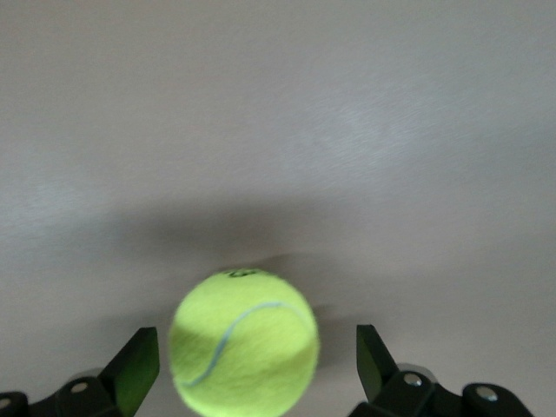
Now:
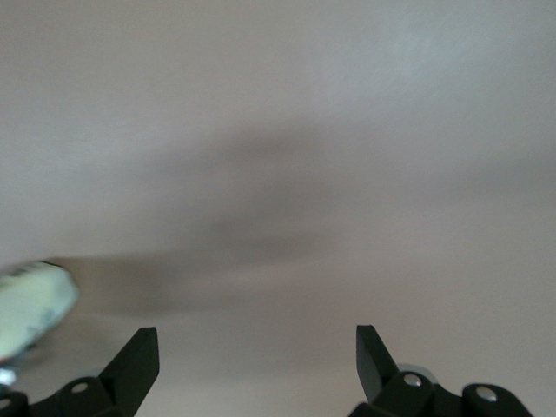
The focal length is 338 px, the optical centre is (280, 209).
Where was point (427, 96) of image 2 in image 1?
[270, 137]
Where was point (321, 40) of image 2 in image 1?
[97, 37]
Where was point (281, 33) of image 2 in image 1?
[30, 20]
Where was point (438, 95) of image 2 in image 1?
[286, 135]
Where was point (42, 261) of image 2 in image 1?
out of view
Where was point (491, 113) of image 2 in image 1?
[370, 169]
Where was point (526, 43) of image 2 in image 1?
[409, 67]
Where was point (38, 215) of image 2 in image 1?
out of view
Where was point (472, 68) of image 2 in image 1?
[335, 96]
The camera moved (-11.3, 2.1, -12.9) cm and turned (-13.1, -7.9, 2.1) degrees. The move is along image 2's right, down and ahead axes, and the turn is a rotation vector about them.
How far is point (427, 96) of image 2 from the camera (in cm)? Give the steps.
Same point in image 1: (270, 137)
Lens distortion: small
Without the rotation = (270, 137) rotated by (13.1, 7.9, -2.1) degrees = (314, 49)
Shift in x = 314 - 427 = -113 px
Pixels from centre = 314 - 280 = 34 px
Depth = (focal length × move right - pixels from centre × move ahead) / shift = (338 × (-11.3) - 34 × (-12.9)) / (-113) = (-3819.4 - (-438.6)) / (-113) = -3380.8 / (-113) = 29.9 cm
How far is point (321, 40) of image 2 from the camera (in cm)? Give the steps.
Same point in image 1: (97, 37)
Lens distortion: small
Without the rotation = (97, 37) rotated by (13.1, 7.9, -2.1) degrees = (123, -51)
Shift in x = 123 - 321 = -198 px
Pixels from centre = 123 - 280 = -157 px
Depth = (focal length × move right - pixels from centre × move ahead) / shift = (338 × (-11.3) - (-157) × (-12.9)) / (-198) = (-3819.4 - 2025.3) / (-198) = -5844.7 / (-198) = 29.5 cm
